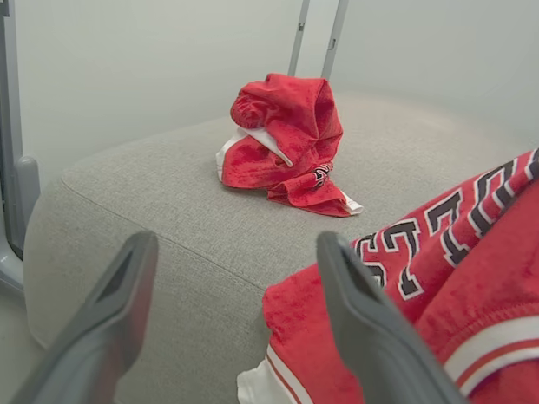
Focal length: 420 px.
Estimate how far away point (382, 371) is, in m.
0.07
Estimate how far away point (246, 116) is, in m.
0.45
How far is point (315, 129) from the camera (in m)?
0.41
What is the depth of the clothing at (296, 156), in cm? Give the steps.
Physical size ≈ 13.0 cm
Endpoints: (283, 203), (318, 78)
Size in pixels = √((318 - 283)² + (203 - 78)²) = 130 px
Depth = focal length · physical size / size in pixels = 420 · 13.0 / 130 = 42.0 cm
